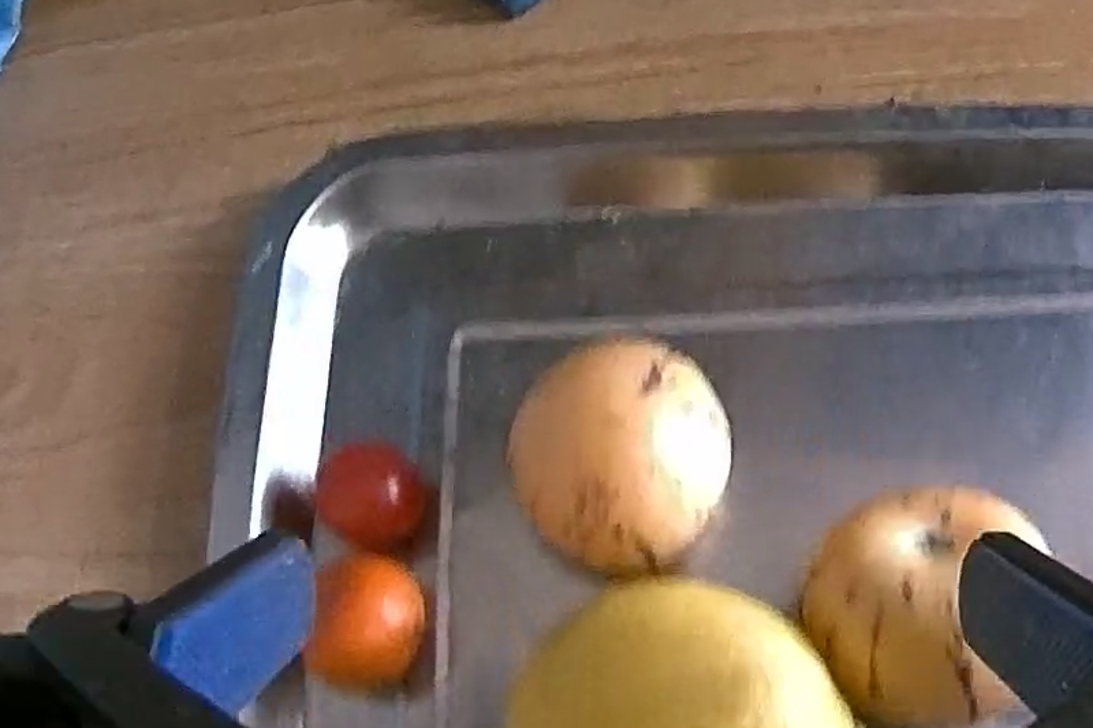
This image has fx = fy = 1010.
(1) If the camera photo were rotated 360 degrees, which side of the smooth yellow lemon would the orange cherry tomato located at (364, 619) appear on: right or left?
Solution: Left.
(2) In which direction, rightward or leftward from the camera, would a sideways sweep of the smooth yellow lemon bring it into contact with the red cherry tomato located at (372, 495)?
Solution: Leftward.
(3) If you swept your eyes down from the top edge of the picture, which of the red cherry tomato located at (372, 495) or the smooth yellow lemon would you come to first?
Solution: The red cherry tomato.
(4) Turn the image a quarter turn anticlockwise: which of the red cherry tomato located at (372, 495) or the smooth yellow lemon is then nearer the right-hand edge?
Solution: The smooth yellow lemon.
